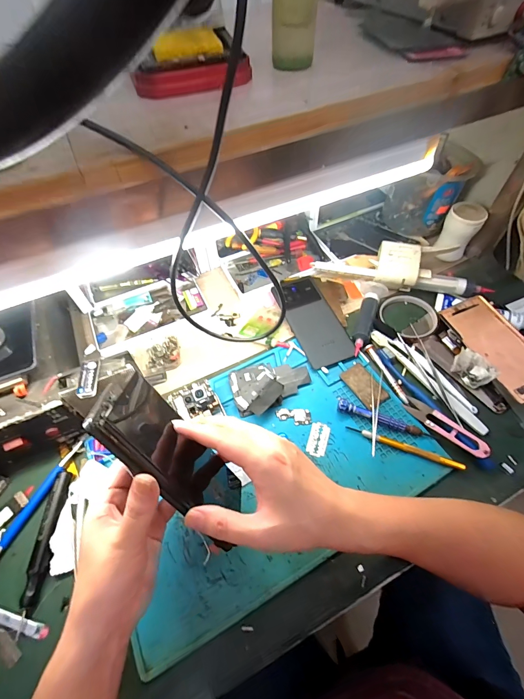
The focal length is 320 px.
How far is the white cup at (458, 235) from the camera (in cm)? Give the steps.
Opposite edges: (476, 203), (439, 259)
Physical size parallel to the image plane: about 11.3 cm
Size in the image = sqrt((476 - 439)^2 + (259 - 203)^2) = 67 px
Distance from the camera = focal length * physical size / size in the image = 320 * 11.3 / 67 = 54.0 cm
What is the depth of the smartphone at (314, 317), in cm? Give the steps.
Opposite edges: (306, 276), (330, 367)
Physical size parallel to the image plane: about 14.5 cm
Size in the image = sqrt((330 - 306)^2 + (367 - 276)^2) = 94 px
Distance from the camera = focal length * physical size / size in the image = 320 * 14.5 / 94 = 49.4 cm
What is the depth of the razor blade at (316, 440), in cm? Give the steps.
Opposite edges: (322, 423), (313, 457)
Physical size parallel to the image plane: about 4.3 cm
Size in the image = sqrt((322 - 313)^2 + (457 - 423)^2) = 35 px
Distance from the camera = focal length * physical size / size in the image = 320 * 4.3 / 35 = 39.3 cm
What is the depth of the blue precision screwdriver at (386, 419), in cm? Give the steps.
Opposite edges: (337, 403), (423, 435)
Physical size parallel to the image plane: about 11.4 cm
Size in the image = sqrt((423 - 337)^2 + (435 - 403)^2) = 92 px
Distance from the camera = focal length * physical size / size in the image = 320 * 11.4 / 92 = 39.7 cm
